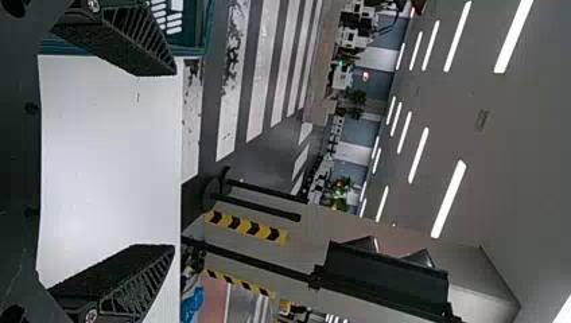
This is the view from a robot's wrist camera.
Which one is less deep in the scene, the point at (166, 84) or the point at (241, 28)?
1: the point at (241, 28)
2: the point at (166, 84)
2
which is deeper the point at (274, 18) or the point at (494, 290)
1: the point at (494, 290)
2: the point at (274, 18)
2
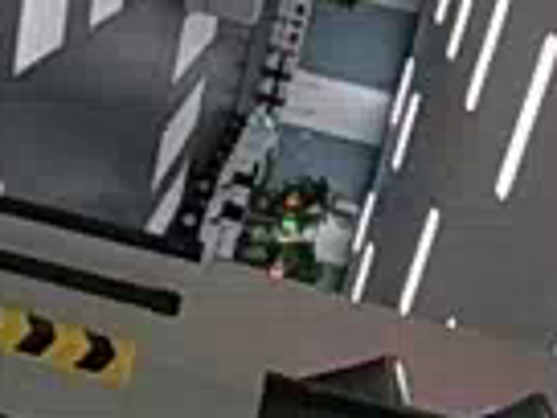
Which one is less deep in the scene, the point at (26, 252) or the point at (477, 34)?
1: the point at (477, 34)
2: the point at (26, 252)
2
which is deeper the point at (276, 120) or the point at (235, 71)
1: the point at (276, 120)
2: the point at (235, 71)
1
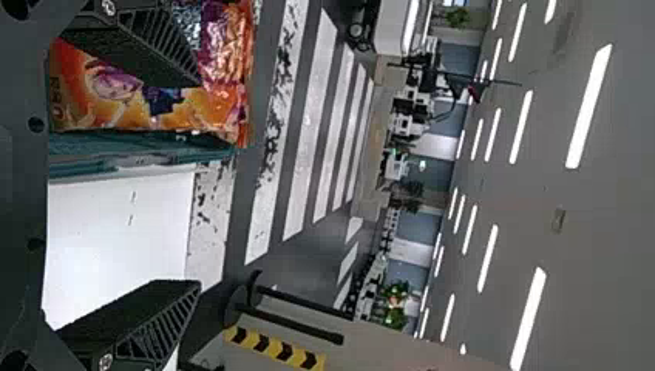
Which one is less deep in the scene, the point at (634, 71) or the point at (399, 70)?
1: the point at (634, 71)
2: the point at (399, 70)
1
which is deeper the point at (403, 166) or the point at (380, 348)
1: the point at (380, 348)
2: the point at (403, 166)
2
